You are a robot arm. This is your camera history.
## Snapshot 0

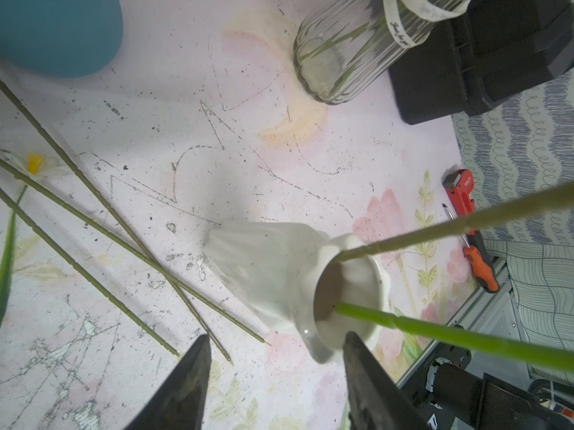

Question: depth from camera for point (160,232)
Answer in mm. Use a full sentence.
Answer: Looking through the camera, point (160,232) is about 229 millimeters away.

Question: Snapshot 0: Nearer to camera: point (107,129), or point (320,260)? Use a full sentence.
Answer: In the comparison between point (107,129) and point (320,260), the closer to the camera is point (320,260).

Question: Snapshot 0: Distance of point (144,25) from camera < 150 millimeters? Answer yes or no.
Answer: No

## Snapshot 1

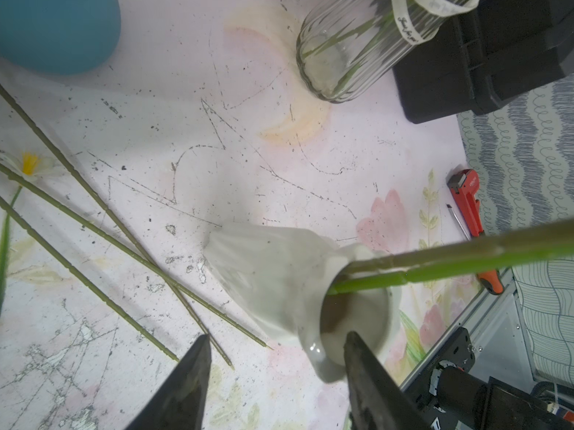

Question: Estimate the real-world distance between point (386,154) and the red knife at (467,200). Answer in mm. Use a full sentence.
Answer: The distance separating point (386,154) and the red knife at (467,200) is roughly 201 millimeters.

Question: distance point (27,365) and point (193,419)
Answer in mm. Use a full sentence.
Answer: The 3D distance between point (27,365) and point (193,419) comes to 199 millimeters.

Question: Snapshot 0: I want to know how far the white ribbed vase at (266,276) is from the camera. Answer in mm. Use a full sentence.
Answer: The white ribbed vase at (266,276) is at a depth of 121 millimeters.

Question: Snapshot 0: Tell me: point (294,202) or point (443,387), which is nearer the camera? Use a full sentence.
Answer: Comparing point (294,202) and point (443,387), the smaller distance from the camera belongs to point (294,202).

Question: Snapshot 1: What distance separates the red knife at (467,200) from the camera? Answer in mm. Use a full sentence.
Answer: The camera depth at the red knife at (467,200) is 452 millimeters.

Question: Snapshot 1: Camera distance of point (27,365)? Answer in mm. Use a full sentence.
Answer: The distance from the camera to point (27,365) is 180 millimeters.

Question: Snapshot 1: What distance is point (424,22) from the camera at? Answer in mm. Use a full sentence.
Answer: The z-distance from the camera to point (424,22) is 195 millimeters.

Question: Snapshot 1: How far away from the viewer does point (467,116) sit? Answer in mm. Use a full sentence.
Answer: The distance from the camera to point (467,116) is 510 millimeters.

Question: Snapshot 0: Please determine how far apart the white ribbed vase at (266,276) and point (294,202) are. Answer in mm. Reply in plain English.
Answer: Straight-line distance, the white ribbed vase at (266,276) to point (294,202): 187 millimeters.

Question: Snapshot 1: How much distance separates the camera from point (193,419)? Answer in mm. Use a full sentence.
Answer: Seen from the camera, point (193,419) lies at a depth of 80 millimeters.

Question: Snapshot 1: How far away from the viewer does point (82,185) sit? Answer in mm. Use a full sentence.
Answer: The camera depth at point (82,185) is 193 millimeters.

